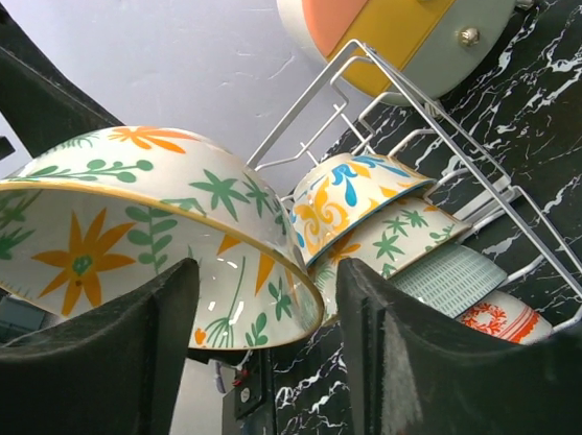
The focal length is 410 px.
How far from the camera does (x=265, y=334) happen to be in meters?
0.172

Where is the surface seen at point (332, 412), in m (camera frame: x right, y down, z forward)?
(0.046, 0.214, 0.447)

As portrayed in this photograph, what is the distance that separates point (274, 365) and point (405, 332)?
0.537 metres

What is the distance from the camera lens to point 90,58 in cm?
64.9

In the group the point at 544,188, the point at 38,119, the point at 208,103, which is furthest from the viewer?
the point at 208,103

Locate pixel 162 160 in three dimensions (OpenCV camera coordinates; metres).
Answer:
(-0.034, -0.015, 0.110)

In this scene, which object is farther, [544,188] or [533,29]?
[533,29]

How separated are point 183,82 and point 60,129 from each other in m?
0.553

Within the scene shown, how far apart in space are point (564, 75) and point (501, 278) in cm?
27.5

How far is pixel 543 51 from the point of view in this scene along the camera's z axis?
1.409 feet

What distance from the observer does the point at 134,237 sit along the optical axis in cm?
18.3

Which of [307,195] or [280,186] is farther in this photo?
[280,186]

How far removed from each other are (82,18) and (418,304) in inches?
27.37

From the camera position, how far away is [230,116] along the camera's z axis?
73.0 cm

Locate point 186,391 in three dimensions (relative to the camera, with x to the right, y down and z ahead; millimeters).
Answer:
(-197, 329, 770)

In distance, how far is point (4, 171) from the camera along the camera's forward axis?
646 mm

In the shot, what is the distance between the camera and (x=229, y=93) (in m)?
0.701

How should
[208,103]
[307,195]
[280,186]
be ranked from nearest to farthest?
[307,195]
[208,103]
[280,186]

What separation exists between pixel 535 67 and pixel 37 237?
478mm

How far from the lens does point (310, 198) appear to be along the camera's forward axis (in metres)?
0.259

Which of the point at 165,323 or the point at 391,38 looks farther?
the point at 391,38

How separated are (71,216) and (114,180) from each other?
77 mm

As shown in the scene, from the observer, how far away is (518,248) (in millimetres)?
356
